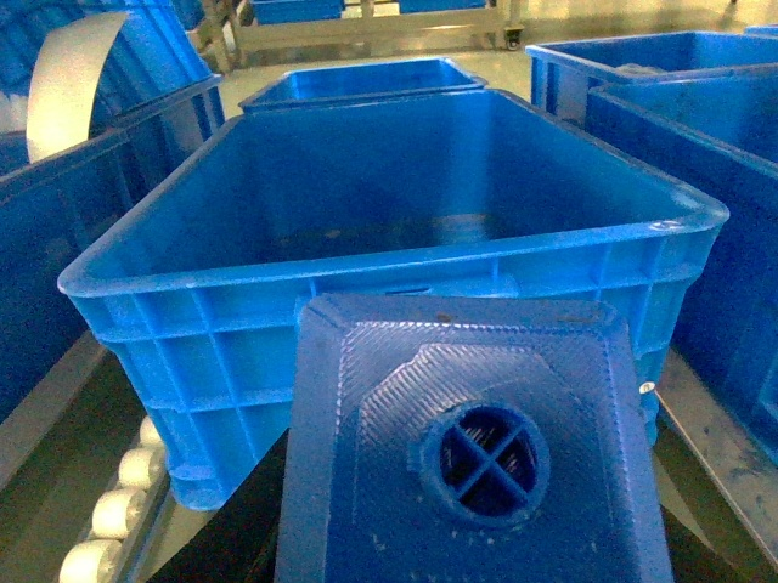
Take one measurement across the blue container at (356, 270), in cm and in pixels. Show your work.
True size ~ 30.8 cm
Opposite edges: (103, 344), (673, 178)
Size in pixels = sqrt((673 - 103)**2 + (344 - 178)**2) = 594 px
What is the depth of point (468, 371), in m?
0.063
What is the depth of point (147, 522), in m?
0.322
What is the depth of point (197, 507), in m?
0.294
